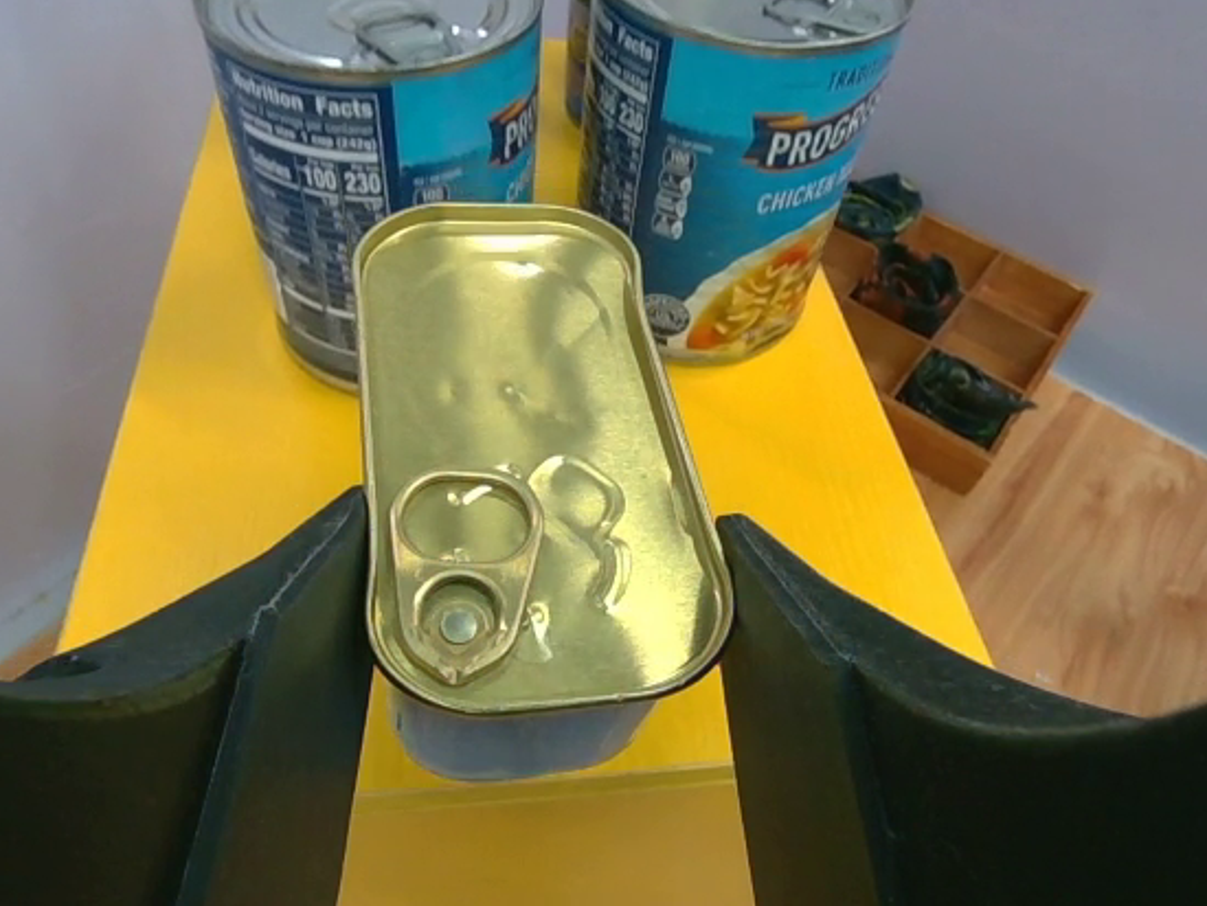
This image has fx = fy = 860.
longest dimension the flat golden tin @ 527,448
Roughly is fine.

close to 105 millimeters

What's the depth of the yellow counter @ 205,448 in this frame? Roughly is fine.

I'd estimate 255 millimeters.

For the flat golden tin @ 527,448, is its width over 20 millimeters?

yep

